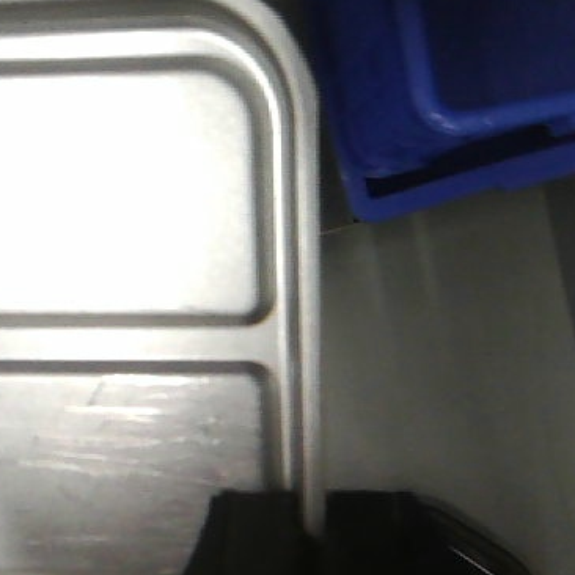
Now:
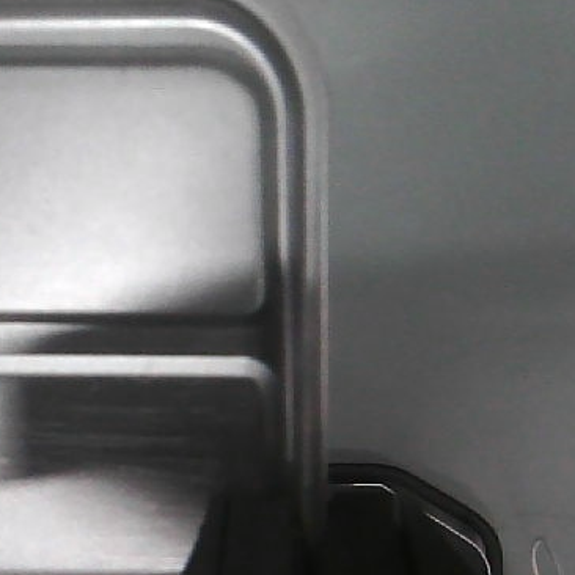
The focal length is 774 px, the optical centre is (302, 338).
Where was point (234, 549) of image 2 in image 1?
[233, 545]
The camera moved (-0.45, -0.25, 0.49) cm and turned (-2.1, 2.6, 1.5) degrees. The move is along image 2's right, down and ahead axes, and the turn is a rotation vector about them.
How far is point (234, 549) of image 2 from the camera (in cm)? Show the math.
Same point in image 1: (233, 545)
Lens distortion: small
Corrected for the turn = (233, 545) rotated by (2.1, -2.6, -1.5) degrees = (203, 518)
Shift in x = 203 - 234 = -31 px
Pixels from centre = 203 - 302 = -99 px
Depth = (focal length * move right - pixels from centre * move ahead) / shift = (774 * (-0.45) - (-99) * 0.49) / (-31) = (-348.3 - (-48.51)) / (-31) = -299.79 / (-31) = 9.7 cm
